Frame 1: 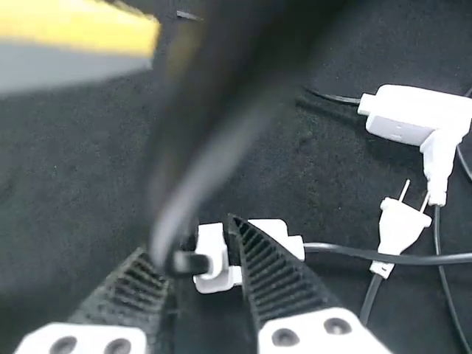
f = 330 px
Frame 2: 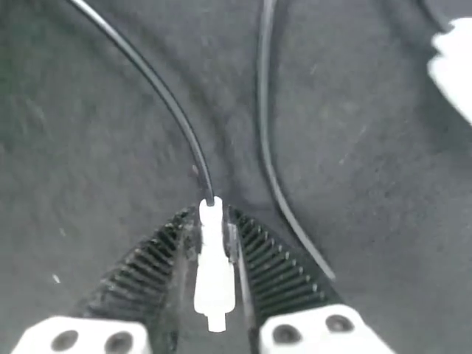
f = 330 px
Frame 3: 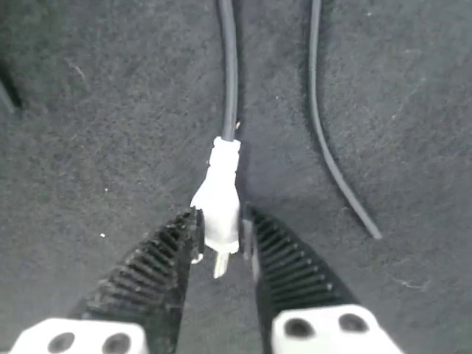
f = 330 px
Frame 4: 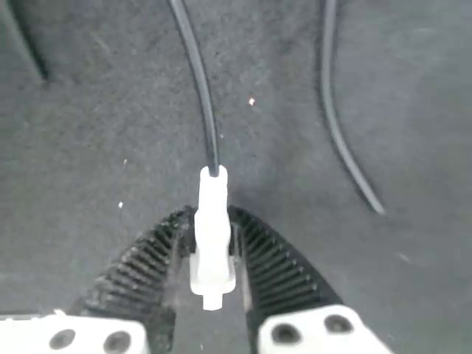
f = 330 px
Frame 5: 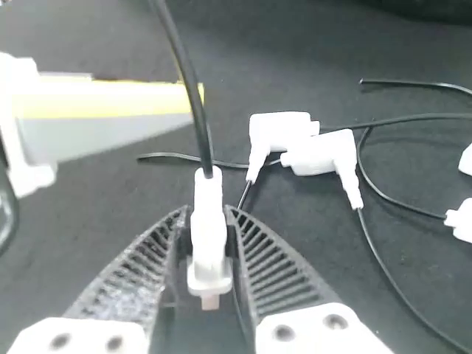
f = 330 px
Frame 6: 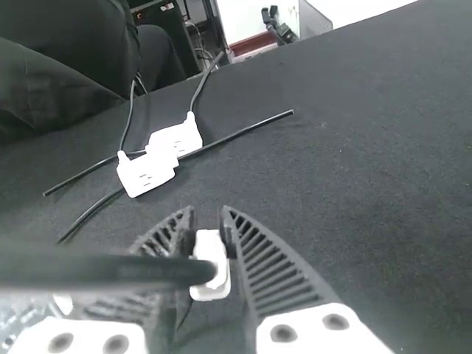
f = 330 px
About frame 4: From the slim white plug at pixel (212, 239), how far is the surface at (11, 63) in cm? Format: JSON {"answer_cm": 9.5}
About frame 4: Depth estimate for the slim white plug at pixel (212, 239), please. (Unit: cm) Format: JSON {"answer_cm": 11.8}
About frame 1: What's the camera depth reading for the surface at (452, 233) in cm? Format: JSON {"answer_cm": 18.3}
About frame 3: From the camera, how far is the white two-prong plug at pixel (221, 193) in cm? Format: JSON {"answer_cm": 12.0}
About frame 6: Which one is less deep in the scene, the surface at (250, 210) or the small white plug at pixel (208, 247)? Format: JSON {"answer": "small white plug at pixel (208, 247)"}
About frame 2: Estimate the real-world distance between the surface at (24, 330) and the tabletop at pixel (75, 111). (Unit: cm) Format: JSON {"answer_cm": 10.0}
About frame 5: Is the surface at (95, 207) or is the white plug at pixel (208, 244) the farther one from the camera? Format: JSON {"answer": "surface at (95, 207)"}
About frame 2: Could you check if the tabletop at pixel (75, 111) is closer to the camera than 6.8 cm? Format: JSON {"answer": false}
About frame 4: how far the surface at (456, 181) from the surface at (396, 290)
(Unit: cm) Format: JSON {"answer_cm": 6.2}
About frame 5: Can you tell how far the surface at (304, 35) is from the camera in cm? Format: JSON {"answer_cm": 38.1}
